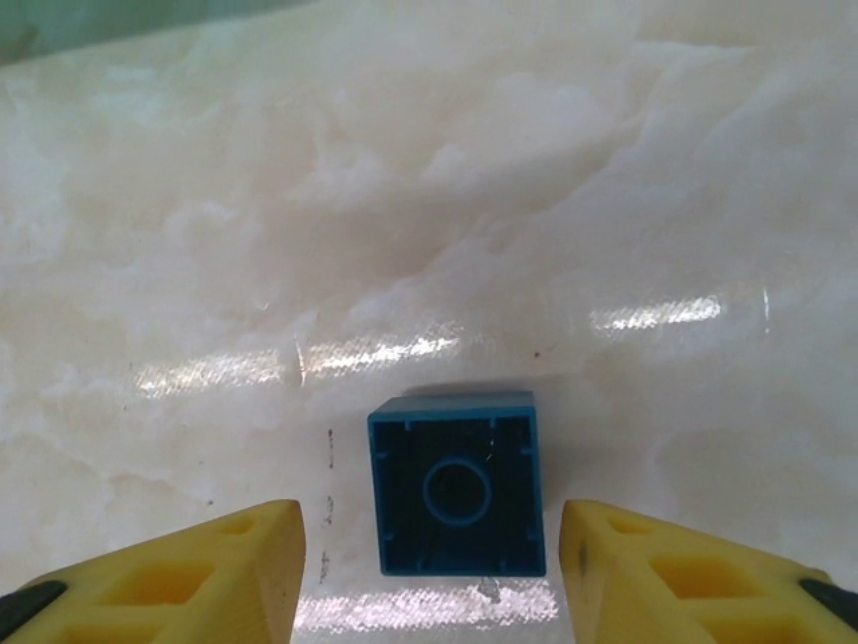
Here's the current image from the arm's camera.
Q1. How far left/right, up/down and in/out from the fingertips is the small blue square brick at <453, 456>? In cm, please. No need to be exact.
A1. right: 0; up: 1; forward: 1

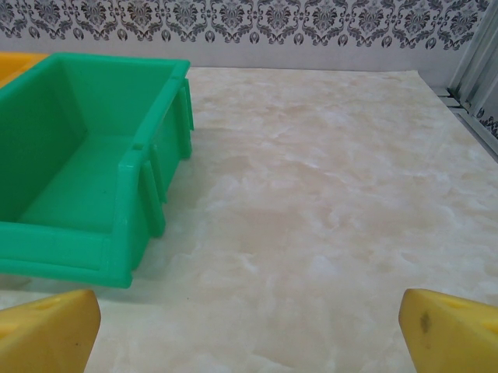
Q2. How far left/right, up/down and in/out from the fingertips is the orange-yellow bin at <14, 64>? In cm, please. No need to be exact.
A2. left: 20; up: 6; forward: 21

